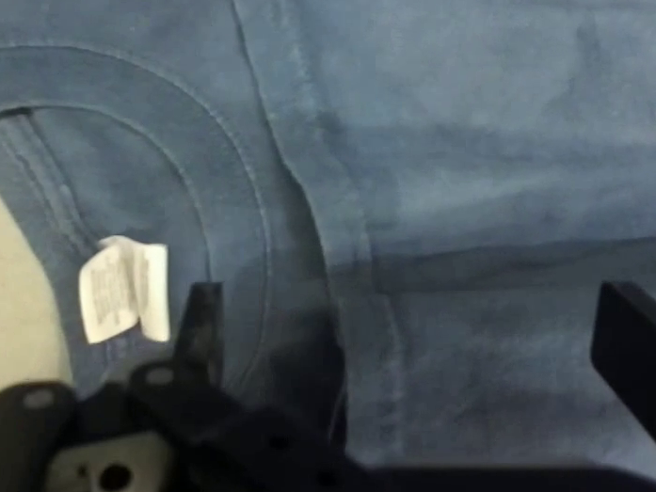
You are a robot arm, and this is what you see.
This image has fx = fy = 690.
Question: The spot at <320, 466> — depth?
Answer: 8.9 centimetres

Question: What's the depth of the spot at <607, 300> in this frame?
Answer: 16.0 centimetres

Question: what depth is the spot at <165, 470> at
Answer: 11.5 centimetres

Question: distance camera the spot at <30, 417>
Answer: 10.1 centimetres

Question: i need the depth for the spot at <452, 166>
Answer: 24.0 centimetres

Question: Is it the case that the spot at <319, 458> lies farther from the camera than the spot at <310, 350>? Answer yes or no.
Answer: no

